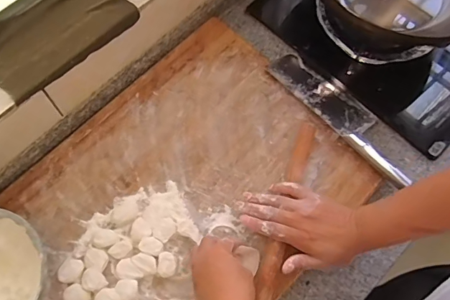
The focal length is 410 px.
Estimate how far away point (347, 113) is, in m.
0.66
